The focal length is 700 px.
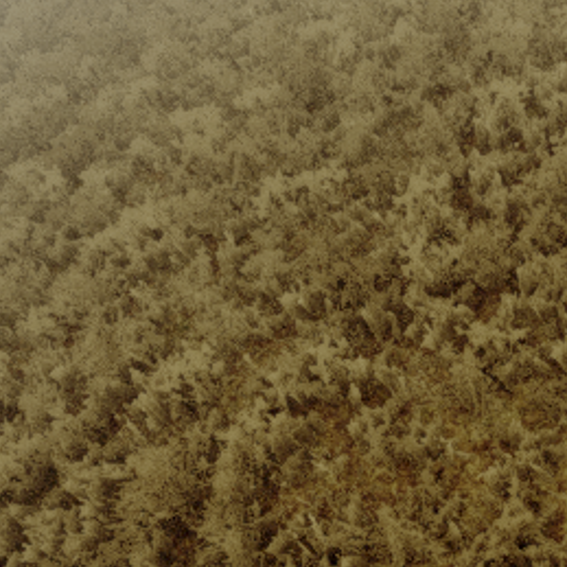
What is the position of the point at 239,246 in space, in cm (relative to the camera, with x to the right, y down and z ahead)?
(-39, -41, 702)

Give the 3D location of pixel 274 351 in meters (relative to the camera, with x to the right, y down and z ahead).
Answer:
(-0.04, 0.56, 6.47)

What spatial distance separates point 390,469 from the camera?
5357 mm

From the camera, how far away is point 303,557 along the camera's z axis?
503 centimetres

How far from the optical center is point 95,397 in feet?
21.9

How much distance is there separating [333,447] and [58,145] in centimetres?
633

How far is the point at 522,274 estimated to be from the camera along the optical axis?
544cm

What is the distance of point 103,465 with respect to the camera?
603 centimetres

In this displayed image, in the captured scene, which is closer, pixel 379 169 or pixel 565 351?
pixel 565 351

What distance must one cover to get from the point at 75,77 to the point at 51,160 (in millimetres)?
2752

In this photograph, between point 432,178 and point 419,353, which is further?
point 432,178

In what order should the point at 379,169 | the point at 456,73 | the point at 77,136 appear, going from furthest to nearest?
the point at 77,136, the point at 456,73, the point at 379,169

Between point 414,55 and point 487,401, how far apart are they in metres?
4.14

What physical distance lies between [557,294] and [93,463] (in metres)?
4.04

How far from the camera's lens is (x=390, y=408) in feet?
17.5

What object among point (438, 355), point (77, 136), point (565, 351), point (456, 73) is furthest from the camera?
point (77, 136)

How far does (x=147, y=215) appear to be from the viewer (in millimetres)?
7641

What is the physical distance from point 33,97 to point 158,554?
780 cm

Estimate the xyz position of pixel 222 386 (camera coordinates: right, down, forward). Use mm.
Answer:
(-493, 854, 6486)

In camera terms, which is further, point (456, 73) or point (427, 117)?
point (456, 73)

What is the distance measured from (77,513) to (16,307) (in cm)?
242

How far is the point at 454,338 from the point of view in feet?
18.9

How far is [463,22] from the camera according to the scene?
306 inches
